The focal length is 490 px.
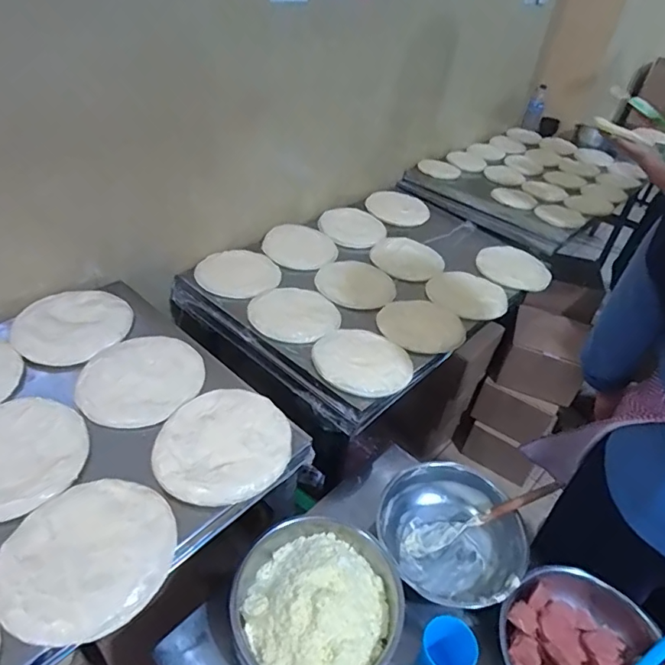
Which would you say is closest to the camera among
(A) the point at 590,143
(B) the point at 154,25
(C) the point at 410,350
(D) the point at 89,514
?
(D) the point at 89,514

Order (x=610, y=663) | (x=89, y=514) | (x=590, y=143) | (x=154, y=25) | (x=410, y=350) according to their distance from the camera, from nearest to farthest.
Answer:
(x=89, y=514), (x=610, y=663), (x=154, y=25), (x=410, y=350), (x=590, y=143)

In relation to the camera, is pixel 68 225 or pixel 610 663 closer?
pixel 610 663

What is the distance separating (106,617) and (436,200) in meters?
1.556

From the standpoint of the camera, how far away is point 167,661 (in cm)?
76.2

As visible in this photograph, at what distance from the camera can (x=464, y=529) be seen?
37.14 inches

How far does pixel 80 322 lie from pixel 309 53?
0.877 m

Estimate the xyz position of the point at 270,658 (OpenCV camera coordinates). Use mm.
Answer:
(-92, 483, 731)

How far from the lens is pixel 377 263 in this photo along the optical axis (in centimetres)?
139.0

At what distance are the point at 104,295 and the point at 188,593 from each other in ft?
2.431

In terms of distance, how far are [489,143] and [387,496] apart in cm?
178.3

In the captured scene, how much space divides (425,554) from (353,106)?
124.7 centimetres

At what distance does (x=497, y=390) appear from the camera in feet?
5.417

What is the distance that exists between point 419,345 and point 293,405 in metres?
0.417

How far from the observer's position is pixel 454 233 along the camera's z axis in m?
1.593

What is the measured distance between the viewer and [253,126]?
1275 mm

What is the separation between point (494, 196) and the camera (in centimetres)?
171.2

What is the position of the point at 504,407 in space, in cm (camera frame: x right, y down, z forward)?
(58.1, 25.1, 166.3)

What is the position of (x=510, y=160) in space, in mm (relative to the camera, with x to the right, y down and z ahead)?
(733, -705, 2025)

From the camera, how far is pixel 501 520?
936mm

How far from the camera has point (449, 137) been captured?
192.4cm

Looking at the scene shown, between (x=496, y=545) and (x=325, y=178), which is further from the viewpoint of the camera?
(x=325, y=178)

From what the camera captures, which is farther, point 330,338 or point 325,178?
point 325,178
